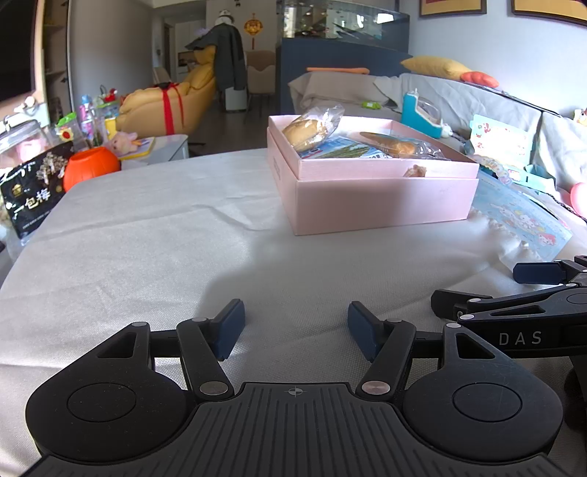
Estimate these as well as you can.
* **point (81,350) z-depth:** 12.5cm
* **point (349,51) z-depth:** 154.7cm
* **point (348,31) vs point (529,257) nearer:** point (529,257)
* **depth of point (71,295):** 16.0cm
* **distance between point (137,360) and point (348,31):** 230.0cm
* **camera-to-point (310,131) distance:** 29.8cm
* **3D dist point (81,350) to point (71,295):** 6.0cm
